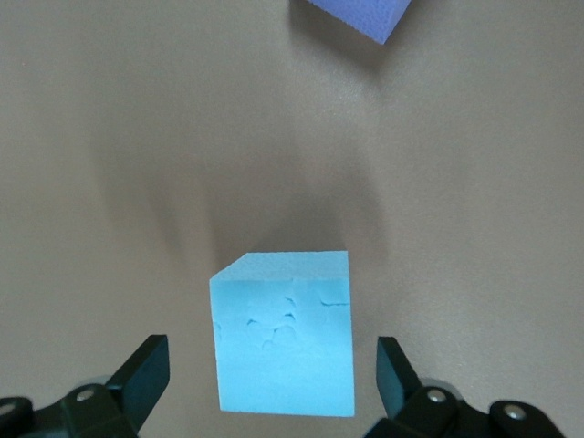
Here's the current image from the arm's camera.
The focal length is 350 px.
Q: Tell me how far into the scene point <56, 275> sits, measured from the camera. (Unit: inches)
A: approx. 9.0 inches
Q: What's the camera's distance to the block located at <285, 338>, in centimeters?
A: approx. 14.9 centimeters
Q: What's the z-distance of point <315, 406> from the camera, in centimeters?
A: approx. 15.0 centimeters
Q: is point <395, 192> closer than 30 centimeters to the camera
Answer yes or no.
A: yes
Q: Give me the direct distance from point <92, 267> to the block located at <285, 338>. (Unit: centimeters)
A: approx. 14.7 centimeters
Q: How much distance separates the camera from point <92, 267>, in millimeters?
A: approx. 224 millimeters
